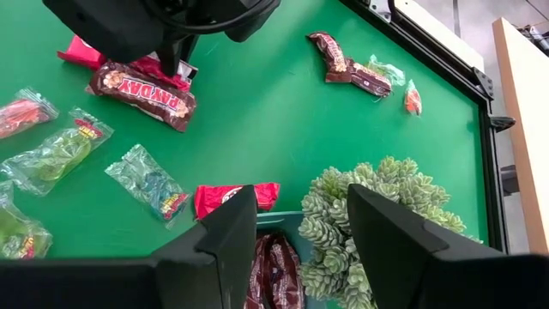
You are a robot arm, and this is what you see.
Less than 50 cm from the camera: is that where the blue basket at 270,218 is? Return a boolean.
true

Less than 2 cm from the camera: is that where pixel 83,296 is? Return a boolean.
false

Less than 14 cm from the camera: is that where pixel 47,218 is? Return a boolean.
false

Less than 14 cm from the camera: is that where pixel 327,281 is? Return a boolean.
false

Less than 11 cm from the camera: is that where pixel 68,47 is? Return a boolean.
false

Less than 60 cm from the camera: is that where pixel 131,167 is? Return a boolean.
true

